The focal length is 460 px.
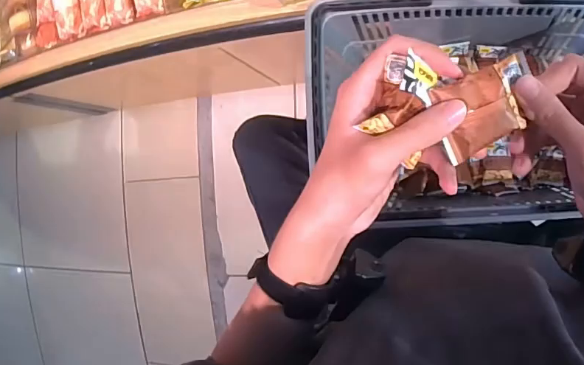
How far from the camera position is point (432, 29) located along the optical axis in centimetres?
65.8

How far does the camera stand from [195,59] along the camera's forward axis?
4.209 ft

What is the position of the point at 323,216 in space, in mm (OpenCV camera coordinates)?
(21, 23, 308)

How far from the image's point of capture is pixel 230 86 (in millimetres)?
1285

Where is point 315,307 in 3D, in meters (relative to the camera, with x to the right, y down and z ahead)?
(0.016, 0.100, 0.357)

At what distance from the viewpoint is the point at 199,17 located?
0.675 metres

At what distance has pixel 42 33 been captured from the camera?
2.264 feet

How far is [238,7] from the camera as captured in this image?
0.653 m

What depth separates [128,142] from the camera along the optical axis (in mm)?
1353

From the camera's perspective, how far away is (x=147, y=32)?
716 mm

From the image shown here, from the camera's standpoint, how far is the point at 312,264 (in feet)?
1.121
